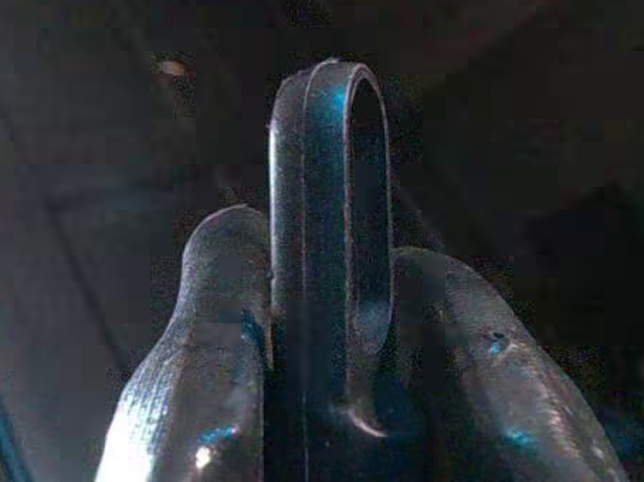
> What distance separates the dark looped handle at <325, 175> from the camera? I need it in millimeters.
Maybe 70 millimeters.
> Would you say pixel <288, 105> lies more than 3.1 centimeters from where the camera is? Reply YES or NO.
YES.
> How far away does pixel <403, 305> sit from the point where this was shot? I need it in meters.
Its depth is about 0.082 meters.
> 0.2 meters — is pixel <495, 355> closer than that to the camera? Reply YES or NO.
YES.
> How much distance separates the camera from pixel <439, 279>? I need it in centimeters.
It's roughly 8.2 centimeters from the lens.
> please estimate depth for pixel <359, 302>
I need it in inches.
2.8 inches or so.
